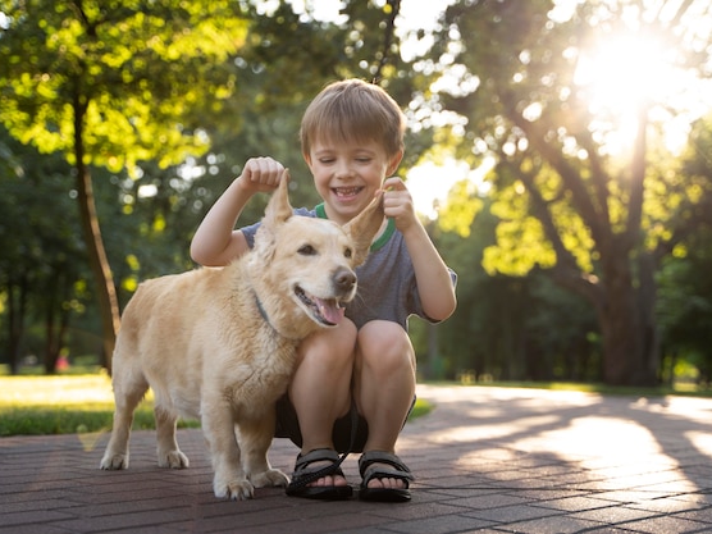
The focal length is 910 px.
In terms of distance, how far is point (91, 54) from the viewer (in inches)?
509

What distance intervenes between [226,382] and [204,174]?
88.7 feet

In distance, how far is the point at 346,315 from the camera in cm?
436

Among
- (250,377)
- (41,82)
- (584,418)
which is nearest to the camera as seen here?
(250,377)

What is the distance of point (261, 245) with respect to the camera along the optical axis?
3956mm

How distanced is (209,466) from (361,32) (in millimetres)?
9420

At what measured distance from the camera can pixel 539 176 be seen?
2720 centimetres

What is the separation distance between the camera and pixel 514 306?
4741 centimetres

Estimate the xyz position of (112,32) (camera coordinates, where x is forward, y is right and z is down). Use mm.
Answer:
(13276, -3542, -3403)

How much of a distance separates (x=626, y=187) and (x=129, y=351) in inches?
923

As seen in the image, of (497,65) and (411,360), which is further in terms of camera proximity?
(497,65)

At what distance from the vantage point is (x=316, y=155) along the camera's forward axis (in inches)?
174

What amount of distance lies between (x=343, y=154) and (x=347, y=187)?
161 mm

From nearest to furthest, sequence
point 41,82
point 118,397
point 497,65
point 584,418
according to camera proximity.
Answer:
point 118,397
point 584,418
point 41,82
point 497,65

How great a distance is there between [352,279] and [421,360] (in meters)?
53.0

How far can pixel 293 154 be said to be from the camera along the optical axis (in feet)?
95.2

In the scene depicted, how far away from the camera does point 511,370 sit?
49.2 meters

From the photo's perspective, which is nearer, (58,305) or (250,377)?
(250,377)

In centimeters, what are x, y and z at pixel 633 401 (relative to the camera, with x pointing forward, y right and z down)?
(1485, 451, 219)

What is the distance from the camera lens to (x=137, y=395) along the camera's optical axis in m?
4.91

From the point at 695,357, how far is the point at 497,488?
36551 millimetres

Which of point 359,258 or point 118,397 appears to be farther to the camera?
point 118,397

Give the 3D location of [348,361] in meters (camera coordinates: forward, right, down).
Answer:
(4.05, -0.03, 0.42)
